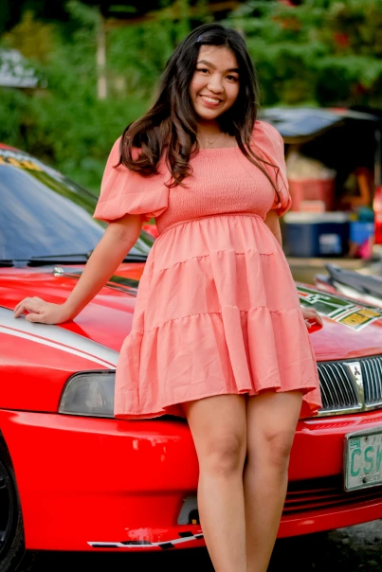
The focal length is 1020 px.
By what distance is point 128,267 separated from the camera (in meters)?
3.96

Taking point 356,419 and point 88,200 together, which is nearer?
point 356,419

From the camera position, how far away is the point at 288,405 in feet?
9.48

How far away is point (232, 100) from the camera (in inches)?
119

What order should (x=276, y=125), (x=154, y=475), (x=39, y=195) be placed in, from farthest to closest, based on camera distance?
(x=276, y=125)
(x=39, y=195)
(x=154, y=475)

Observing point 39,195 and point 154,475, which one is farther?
point 39,195

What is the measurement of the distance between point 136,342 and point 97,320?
29 centimetres

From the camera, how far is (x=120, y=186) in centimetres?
299

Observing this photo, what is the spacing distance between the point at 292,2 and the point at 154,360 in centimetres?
1459

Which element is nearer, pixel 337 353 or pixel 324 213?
pixel 337 353

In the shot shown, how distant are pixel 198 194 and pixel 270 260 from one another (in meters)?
0.28

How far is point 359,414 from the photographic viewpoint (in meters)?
3.30

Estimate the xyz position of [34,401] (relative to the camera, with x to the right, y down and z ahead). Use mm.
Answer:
(-457, 337, 2986)

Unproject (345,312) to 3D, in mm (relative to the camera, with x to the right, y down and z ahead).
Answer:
(555, 97, 3657)

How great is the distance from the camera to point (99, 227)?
428cm

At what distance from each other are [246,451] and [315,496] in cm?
37

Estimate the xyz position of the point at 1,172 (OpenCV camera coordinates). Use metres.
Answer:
(-0.78, -0.47, 4.24)

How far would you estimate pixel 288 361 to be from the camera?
2.89m

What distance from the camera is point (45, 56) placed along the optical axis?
61.5 feet

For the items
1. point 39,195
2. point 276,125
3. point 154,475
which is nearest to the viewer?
point 154,475

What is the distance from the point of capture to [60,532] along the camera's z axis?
9.74ft

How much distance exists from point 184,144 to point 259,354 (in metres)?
0.64

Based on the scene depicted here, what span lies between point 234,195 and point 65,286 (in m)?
0.80
